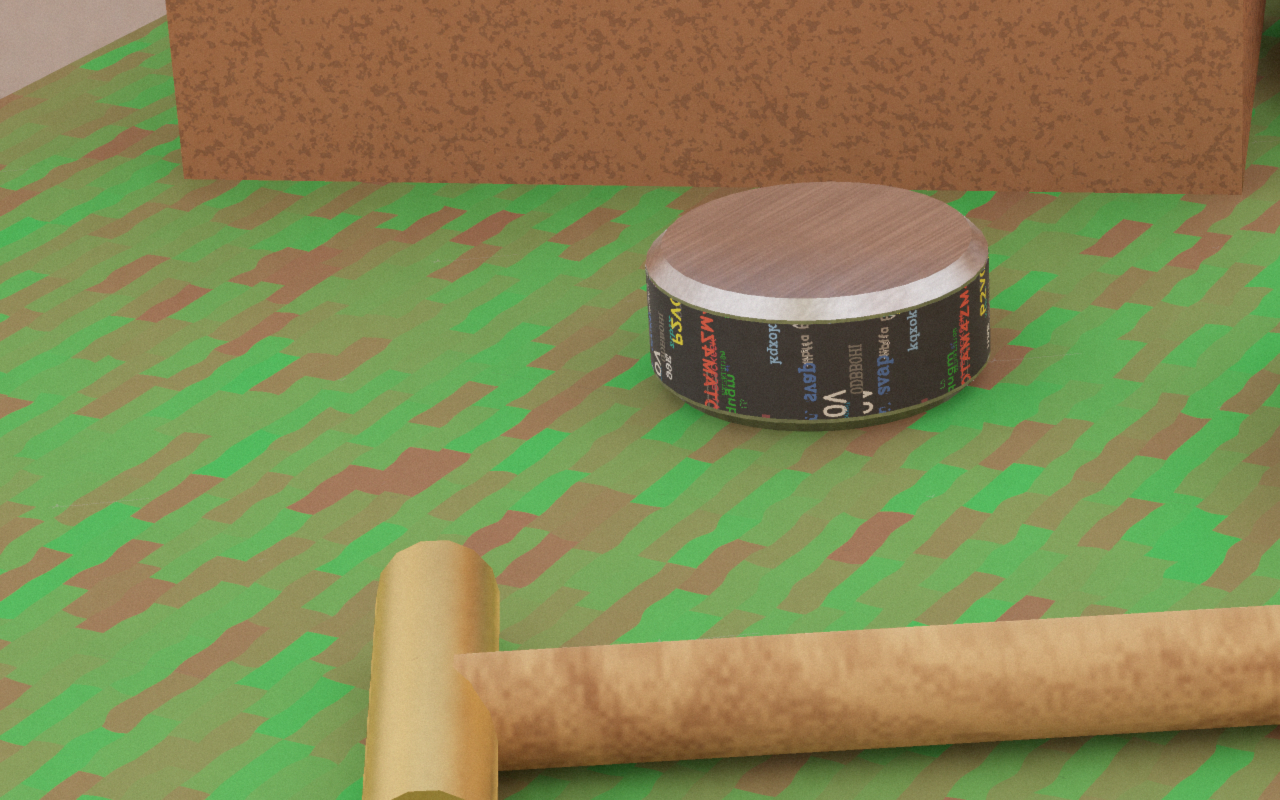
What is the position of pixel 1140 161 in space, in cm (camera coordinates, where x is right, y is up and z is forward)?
(13.7, 6.5, 113.0)

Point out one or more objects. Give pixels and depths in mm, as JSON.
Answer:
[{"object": "can", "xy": [818, 306], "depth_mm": 987}]

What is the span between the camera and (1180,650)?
2.763 feet

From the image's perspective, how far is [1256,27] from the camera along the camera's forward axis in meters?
1.203

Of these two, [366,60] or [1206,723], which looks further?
[366,60]

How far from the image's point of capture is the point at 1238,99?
1117mm

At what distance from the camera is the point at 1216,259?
1.088 m

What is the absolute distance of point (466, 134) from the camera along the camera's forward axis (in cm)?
116.2

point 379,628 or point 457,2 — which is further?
point 457,2

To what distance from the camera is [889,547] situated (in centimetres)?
94.2

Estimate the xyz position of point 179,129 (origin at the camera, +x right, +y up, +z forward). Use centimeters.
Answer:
(-13.1, 7.7, 117.7)

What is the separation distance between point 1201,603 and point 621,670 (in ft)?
0.471

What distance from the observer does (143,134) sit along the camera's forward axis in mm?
1219

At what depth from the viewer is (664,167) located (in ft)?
3.791

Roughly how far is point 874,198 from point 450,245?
0.137 m

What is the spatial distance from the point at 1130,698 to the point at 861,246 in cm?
20.6

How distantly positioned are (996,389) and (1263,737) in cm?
18.6
